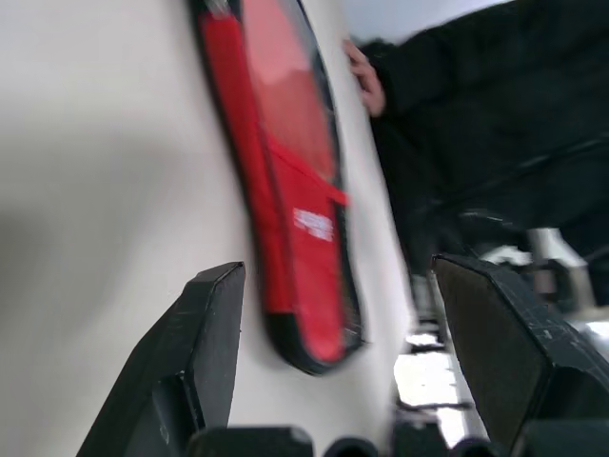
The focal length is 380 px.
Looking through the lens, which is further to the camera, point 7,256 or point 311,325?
point 311,325

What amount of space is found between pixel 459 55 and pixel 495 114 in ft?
0.494

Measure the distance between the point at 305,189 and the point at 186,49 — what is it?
4.00 inches

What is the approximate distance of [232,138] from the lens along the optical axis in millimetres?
189

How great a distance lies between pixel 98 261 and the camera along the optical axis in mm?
103

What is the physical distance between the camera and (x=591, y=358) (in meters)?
0.060

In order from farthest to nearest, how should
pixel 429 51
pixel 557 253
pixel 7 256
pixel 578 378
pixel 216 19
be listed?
pixel 429 51 → pixel 557 253 → pixel 216 19 → pixel 7 256 → pixel 578 378

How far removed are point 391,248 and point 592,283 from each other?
1.367 feet

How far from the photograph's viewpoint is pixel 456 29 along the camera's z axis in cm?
80.5

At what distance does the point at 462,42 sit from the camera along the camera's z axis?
802mm

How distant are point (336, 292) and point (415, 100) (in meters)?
0.686

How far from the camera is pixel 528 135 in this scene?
79.3 centimetres

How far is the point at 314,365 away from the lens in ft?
0.635

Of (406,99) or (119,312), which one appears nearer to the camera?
(119,312)

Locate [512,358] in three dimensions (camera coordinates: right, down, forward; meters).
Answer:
(0.038, 0.023, 0.068)

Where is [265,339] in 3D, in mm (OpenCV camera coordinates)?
(-20, 53, 183)

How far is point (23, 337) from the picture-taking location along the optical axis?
0.082 meters

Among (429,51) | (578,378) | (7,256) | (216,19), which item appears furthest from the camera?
(429,51)

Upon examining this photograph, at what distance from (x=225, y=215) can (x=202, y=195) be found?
0.017 metres

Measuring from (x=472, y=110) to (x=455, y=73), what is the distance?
0.090 m

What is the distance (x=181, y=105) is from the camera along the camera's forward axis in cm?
15.6

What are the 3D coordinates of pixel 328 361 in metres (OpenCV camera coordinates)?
(0.012, 0.072, 0.208)

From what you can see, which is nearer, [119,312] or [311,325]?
[119,312]
